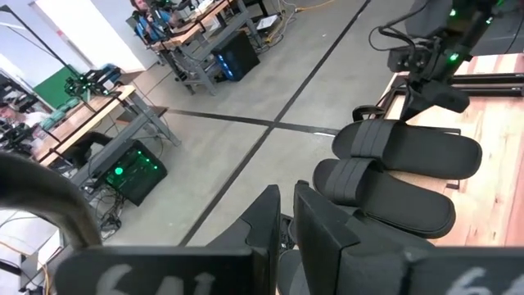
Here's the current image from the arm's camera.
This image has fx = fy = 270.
Relative to the end effector, the strap seen at (345,179) falls on the right.
Moving straight along its axis, the tool tip reaches the level of the strap seen at (345,179) after 346 mm.
